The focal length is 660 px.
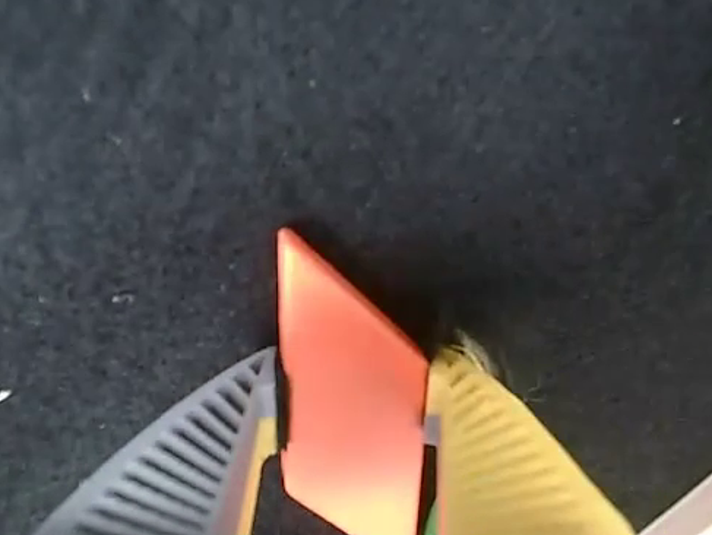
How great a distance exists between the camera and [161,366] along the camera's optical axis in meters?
0.112

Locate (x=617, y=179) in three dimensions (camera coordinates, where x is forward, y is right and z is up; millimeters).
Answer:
(98, 38, 13)

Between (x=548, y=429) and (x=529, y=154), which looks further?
(x=548, y=429)

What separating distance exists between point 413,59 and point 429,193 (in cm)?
1.9

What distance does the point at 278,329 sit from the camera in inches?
4.23

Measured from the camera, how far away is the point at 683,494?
12.9 cm

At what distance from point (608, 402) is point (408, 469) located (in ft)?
0.121

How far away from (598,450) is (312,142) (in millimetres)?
77

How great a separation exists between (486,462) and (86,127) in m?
0.073

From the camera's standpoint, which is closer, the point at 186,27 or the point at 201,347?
the point at 186,27

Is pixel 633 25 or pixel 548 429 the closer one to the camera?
pixel 633 25

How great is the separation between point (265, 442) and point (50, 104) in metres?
0.059

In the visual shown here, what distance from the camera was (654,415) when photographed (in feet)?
0.391

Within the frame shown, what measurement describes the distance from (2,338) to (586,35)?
0.100 metres

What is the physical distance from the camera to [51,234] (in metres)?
0.099

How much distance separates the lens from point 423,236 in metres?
0.101

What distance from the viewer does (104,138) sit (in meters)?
0.093

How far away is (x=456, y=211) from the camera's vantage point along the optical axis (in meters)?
0.100

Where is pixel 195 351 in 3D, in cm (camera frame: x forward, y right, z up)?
(11.0, -2.7, -1.4)

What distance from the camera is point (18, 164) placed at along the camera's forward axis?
0.094 m

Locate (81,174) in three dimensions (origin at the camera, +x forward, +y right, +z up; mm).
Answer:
(95, -40, 13)
